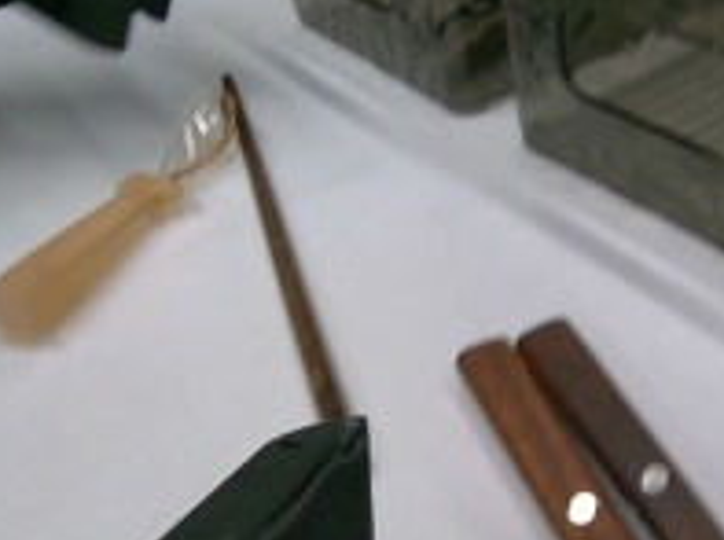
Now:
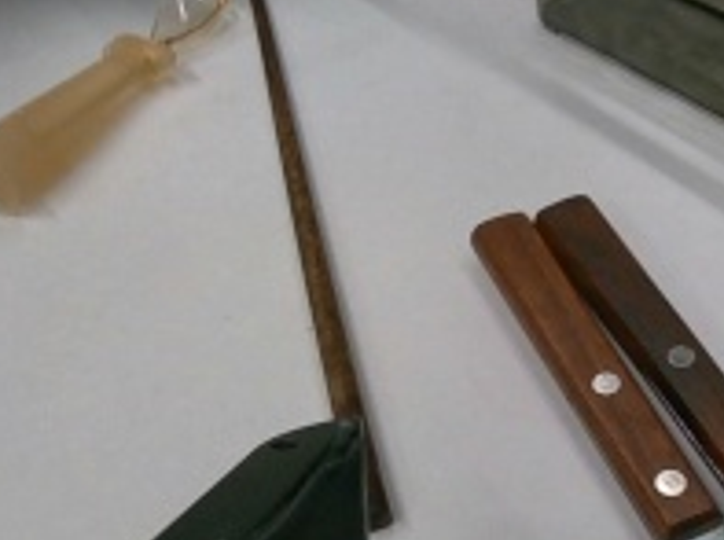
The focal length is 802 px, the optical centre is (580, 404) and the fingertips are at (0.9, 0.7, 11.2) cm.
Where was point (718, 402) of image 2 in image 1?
[689, 519]
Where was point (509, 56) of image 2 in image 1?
[495, 179]
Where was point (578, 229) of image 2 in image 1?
[557, 350]
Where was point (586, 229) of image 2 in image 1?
[564, 350]
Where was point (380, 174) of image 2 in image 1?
[372, 299]
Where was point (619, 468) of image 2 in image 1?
out of view
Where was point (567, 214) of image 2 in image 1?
[547, 335]
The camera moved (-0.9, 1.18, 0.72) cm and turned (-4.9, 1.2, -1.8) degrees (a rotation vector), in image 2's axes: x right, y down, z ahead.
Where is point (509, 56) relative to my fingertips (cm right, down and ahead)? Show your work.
Same point in image 1: (495, 179)
Lens distortion: small
With the camera's turn undone = (495, 179) rotated by (4.9, -1.2, 1.8) degrees = (484, 99)
Shift in y = 99 − 56 = 43 px
Pixels from centre = 99 − 404 = -305 px
Depth = (focal length × move down − pixels from centre × move ahead) ÷ shift = (802 × 1.18 − (-305) × 0.72) ÷ 43 = (946.36 − (-219.6)) ÷ 43 = 1165.96 ÷ 43 = 27.1 cm
Right of the camera = (x − centre x) × depth ÷ focal length = (509 − 580) × 27.1 ÷ 802 = -2.4 cm
Down from the camera = (y − centre y) × depth ÷ focal length = (56 − 404) × 27.1 ÷ 802 = -11.8 cm
Offset = (right, down, depth) − fingertips = (-2.4, -11.8, 27.1) − (0.9, 0.7, 11.2) = (-3.3, -12.5, 15.9) cm
Would the fingertips close on that exact spot? no
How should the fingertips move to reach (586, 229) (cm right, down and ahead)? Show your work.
Same point in image 1: (564, 350)
Lens distortion: small
With the camera's turn undone = (564, 350) rotated by (4.9, -1.2, 1.8) degrees = (550, 280)
Shift in y = 280 − 229 = 51 px
Pixels from centre = 280 − 404 = -124 px
Depth = (focal length × move down − pixels from centre × move ahead) ÷ shift = (802 × 1.18 − (-124) × 0.72) ÷ 51 = (946.36 − (-89.28)) ÷ 51 = 1035.64 ÷ 51 = 20.3 cm
Right of the camera = (x − centre x) × depth ÷ focal length = (586 − 580) × 20.3 ÷ 802 = 0.2 cm
Down from the camera = (y − centre y) × depth ÷ focal length = (229 − 404) × 20.3 ÷ 802 = -4.4 cm
Offset = (right, down, depth) − fingertips = (0.2, -4.4, 20.3) − (0.9, 0.7, 11.2) = (-0.7, -5.1, 9.1) cm
Would the fingertips close on that exact spot? no
